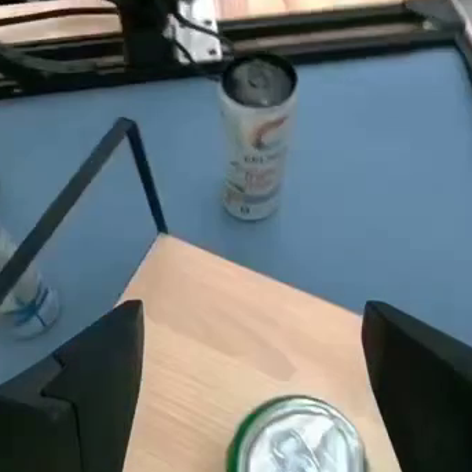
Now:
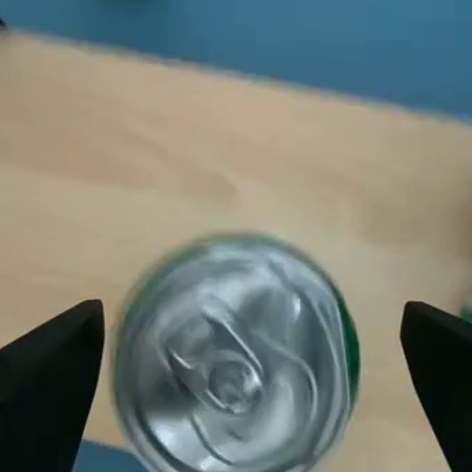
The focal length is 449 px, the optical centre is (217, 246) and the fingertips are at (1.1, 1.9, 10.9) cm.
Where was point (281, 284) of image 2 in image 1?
[336, 427]
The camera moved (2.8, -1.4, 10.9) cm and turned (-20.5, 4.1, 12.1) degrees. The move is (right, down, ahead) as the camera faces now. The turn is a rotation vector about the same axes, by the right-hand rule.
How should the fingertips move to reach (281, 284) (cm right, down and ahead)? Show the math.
In image 1: (336, 427)
Lens distortion: small
Corrected for the turn = (336, 427) rotated by (20.5, -4.1, -12.1) degrees = (312, 234)
Disparity in y = 234 − 284 = -50 px
Pixels from centre = 234 − 246 = -12 px
Depth = (focal length × move down − pixels from centre × move ahead) ÷ disparity = (449 × (-1.4) − (-12) × 10.9) ÷ (-50) = (-628.6 − (-130.8)) ÷ (-50) = -497.8 ÷ (-50) = 10.0 cm
Right of the camera = (x − centre x) × depth ÷ focal length = (281 − 217) × 10.0 ÷ 449 = 1.4 cm
Down from the camera = (y − centre y) × depth ÷ focal length = (284 − 246) × 10.0 ÷ 449 = 0.8 cm
Offset = (right, down, depth) − fingertips = (1.4, 0.8, 10.0) − (1.1, 1.9, 10.9) = (0.3, -1.1, -0.9) cm
Would the fingertips close on that exact spot? maybe
